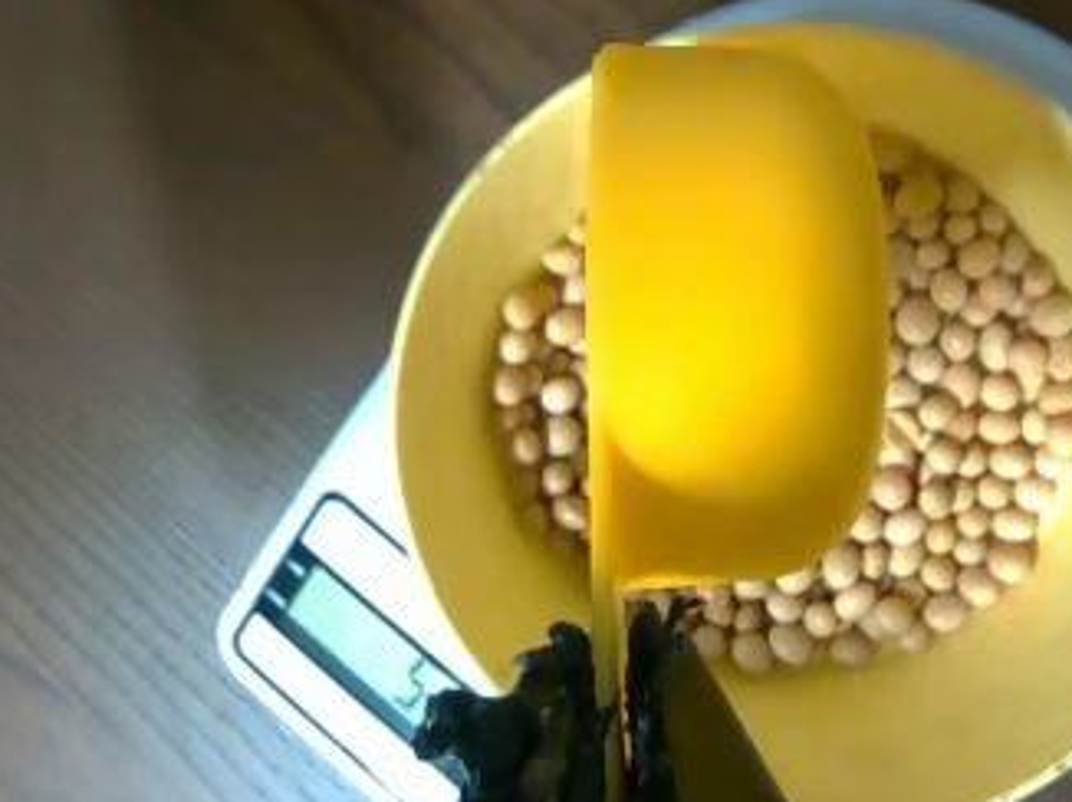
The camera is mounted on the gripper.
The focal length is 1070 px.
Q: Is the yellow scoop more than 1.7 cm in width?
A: yes
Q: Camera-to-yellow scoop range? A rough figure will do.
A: 10 cm
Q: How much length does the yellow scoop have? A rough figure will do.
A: 5 cm
